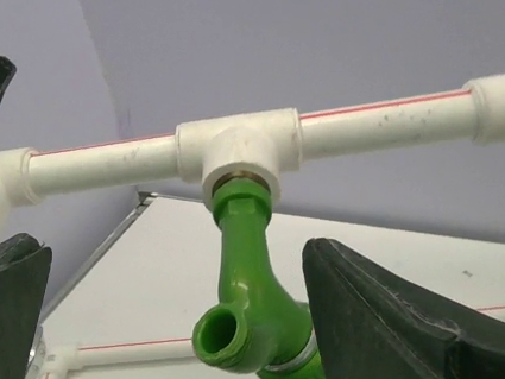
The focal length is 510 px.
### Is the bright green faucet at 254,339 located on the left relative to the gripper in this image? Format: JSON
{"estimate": false}

